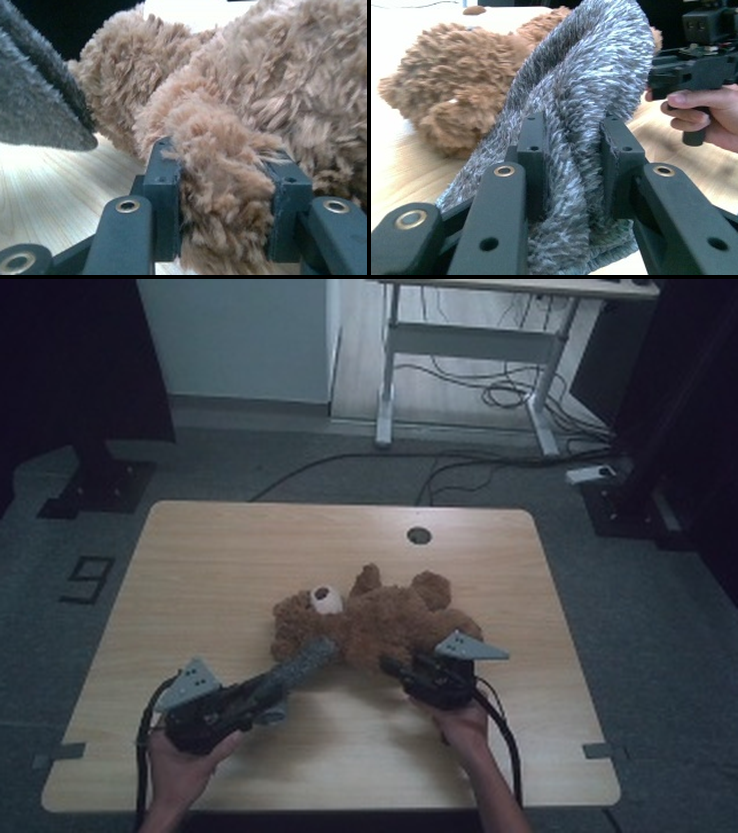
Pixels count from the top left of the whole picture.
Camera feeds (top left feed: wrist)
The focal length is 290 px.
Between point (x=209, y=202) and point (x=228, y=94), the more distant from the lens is point (x=228, y=94).
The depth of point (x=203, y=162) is 8.3cm.
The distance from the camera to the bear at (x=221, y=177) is 8.1cm.
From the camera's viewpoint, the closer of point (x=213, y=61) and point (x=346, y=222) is point (x=346, y=222).
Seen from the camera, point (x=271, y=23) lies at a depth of 9.3cm.
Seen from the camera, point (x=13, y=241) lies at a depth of 21.8cm.
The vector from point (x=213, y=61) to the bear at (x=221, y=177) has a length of 5.1cm.
